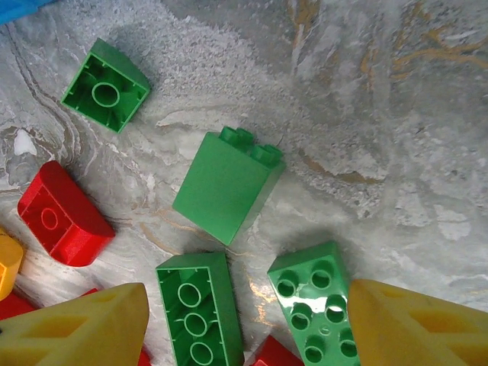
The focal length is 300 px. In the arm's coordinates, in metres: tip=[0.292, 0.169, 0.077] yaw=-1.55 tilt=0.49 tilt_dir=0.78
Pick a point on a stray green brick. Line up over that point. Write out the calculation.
Stray green brick: pixel (109, 88)
Spot straight below the gripper: (289, 242)
Offset right in the image ≈ -0.092 m
Offset up in the image ≈ 0.081 m
Image right, in the arm's axes = (cos(yaw), sin(yaw)) = (cos(-1.55), sin(-1.55)) = (0.021, -1.000)
Image up, in the arm's axes = (-sin(yaw), cos(yaw)) = (1.000, 0.021)
Move = offset right × image right + offset up × image up = -0.092 × (0.021, -1.000) + 0.081 × (1.000, 0.021) = (0.079, 0.094) m
Target = tip + move = (0.292, 0.169) + (0.079, 0.094) = (0.371, 0.263) m
Distance to move = √(0.079² + 0.094²) = 0.123 m
Lined up before moving (within 0.02 m)? 0.123 ≥ 0.02, so no
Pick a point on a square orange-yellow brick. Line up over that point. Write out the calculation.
Square orange-yellow brick: pixel (11, 249)
Spot straight below the gripper: (289, 242)
Offset right in the image ≈ -0.192 m
Offset up in the image ≈ -0.018 m
Image right, in the arm's axes = (cos(yaw), sin(yaw)) = (cos(-1.55), sin(-1.55)) = (0.021, -1.000)
Image up, in the arm's axes = (-sin(yaw), cos(yaw)) = (1.000, 0.021)
Move = offset right × image right + offset up × image up = -0.192 × (0.021, -1.000) + (-0.018) × (1.000, 0.021) = (-0.022, 0.192) m
Target = tip + move = (0.292, 0.169) + (-0.022, 0.192) = (0.270, 0.361) m
Distance to move = √((-0.022)² + 0.192²) = 0.193 m
Lined up before moving (within 0.02 m)? 0.193 ≥ 0.02, so no
